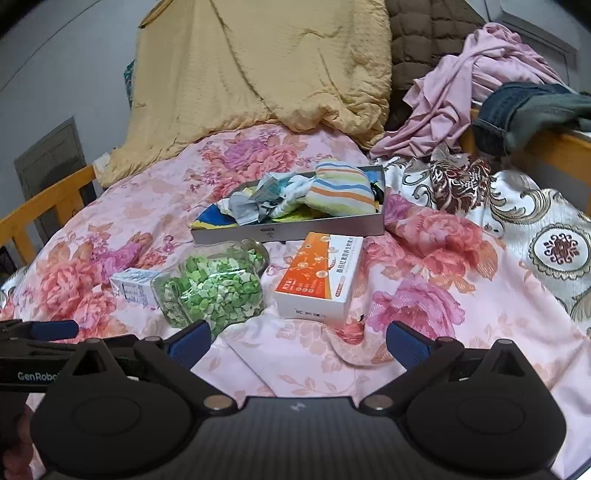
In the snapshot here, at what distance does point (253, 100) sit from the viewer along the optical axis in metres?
0.86

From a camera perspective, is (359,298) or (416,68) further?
(416,68)

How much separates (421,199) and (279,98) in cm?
64.4

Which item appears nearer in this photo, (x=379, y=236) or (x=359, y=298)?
(x=359, y=298)

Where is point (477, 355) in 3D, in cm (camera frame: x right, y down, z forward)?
(6.2, 3.4, 7.6)

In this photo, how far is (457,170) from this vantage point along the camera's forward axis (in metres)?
0.39

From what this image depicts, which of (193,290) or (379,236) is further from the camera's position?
(379,236)

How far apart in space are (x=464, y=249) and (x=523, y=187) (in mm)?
143

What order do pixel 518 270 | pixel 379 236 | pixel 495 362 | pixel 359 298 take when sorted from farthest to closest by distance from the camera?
pixel 379 236, pixel 359 298, pixel 518 270, pixel 495 362

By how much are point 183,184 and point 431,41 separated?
34.64 inches

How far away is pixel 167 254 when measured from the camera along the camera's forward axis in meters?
0.49

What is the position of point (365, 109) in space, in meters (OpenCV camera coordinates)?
(0.198, -0.443, 0.722)

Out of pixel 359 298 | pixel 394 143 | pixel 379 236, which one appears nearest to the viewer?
pixel 359 298

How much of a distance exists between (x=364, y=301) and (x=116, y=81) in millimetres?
1719

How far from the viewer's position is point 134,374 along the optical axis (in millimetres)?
75

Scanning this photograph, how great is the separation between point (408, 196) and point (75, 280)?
61.6 centimetres

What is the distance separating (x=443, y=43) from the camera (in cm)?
58.9

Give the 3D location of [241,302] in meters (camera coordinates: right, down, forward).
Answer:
(-0.070, 0.055, 0.327)

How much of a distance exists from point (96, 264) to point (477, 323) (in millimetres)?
588

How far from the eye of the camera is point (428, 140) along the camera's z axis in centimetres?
53.2

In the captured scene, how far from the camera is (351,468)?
0.04 meters

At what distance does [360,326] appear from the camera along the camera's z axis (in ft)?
0.96

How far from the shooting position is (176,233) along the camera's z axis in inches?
21.52
